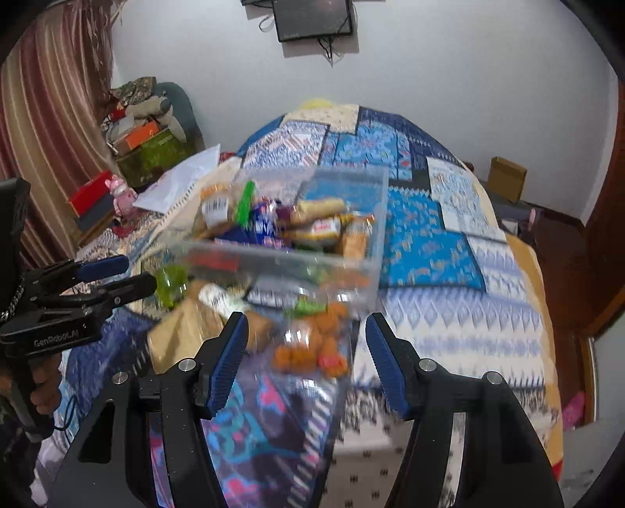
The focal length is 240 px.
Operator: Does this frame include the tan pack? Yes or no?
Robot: yes
